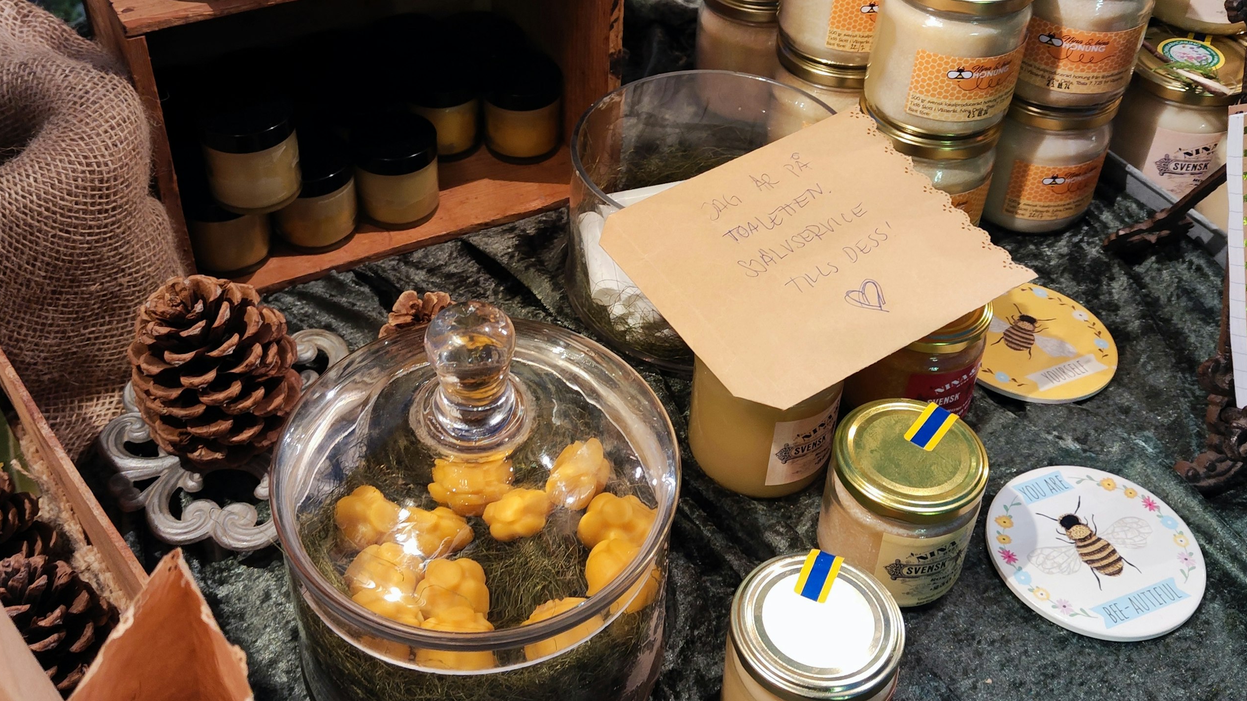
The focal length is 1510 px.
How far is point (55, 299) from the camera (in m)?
0.809
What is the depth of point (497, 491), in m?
0.669
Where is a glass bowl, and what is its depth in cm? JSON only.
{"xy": [499, 659], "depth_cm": 61.7}
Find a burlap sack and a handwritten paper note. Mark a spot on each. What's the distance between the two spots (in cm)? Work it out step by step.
Burlap sack: at (43, 184), depth ≈ 77.6 cm
Handwritten paper note: at (807, 260), depth ≈ 75.7 cm
Offset in the image plane ≈ 39.2 cm
Depth offset = 77.6 − 75.7 = 1.9 cm
Total distance = √(offset in the image plane² + depth offset²) = √(39.2² + 1.9²) = 39.2 cm
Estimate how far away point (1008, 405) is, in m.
0.870
